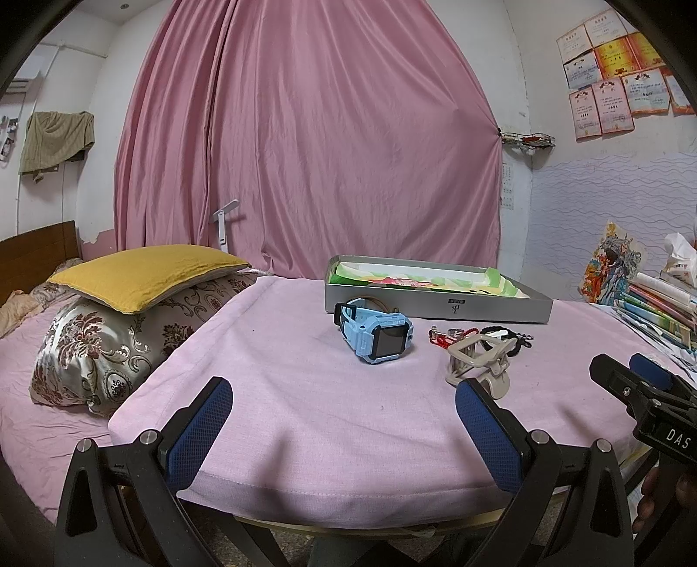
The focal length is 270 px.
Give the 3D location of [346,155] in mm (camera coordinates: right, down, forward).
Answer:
(7, -756, 1222)

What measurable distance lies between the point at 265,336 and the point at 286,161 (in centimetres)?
127.3

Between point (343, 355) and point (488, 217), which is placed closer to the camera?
point (343, 355)

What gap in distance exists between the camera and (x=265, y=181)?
1.287m

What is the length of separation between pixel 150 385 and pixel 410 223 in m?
1.346

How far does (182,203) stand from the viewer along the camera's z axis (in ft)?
4.283

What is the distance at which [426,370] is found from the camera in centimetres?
22.6

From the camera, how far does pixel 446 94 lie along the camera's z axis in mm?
1012

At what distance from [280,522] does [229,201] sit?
1549 mm

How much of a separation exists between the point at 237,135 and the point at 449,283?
1395 millimetres

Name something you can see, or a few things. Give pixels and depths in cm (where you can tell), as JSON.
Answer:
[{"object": "patterned pillow", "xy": [100, 349]}, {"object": "pink curtain", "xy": [305, 131], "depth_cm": 118.2}, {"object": "pink-covered table", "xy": [305, 415], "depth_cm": 16.8}, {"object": "yellow cushion", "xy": [144, 275], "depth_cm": 46.7}, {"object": "shallow silver box", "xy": [436, 308], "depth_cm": 32.2}, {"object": "red trinket", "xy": [442, 338], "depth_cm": 27.3}]

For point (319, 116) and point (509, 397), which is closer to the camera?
point (509, 397)

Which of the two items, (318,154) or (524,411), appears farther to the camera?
(318,154)

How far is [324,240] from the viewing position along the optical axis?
1390 mm

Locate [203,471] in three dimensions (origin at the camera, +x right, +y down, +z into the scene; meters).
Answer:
(-0.078, 0.092, 0.111)

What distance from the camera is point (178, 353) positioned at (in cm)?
22.0

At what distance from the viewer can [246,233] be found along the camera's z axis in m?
1.395

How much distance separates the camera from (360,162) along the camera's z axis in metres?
1.230
